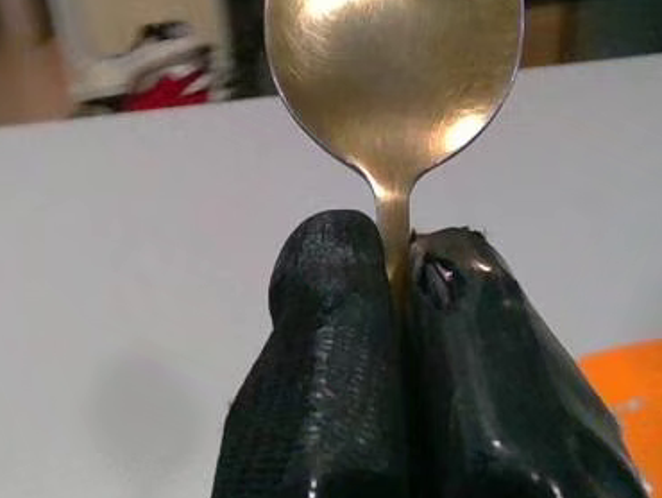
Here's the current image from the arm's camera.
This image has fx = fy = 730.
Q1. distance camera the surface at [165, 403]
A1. 31.0cm.

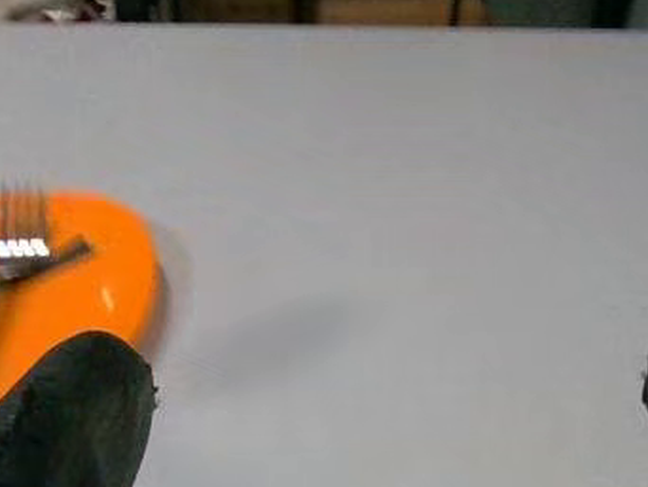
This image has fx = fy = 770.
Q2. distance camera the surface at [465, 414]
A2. 30.1cm.

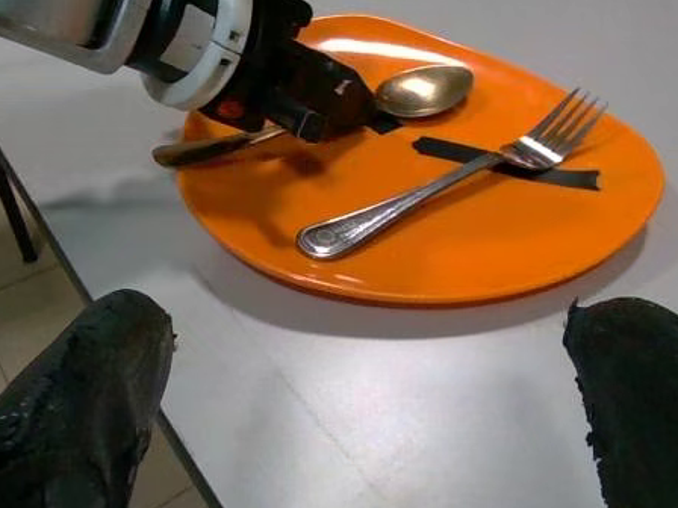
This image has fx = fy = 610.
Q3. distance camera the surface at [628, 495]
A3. 8.1cm.

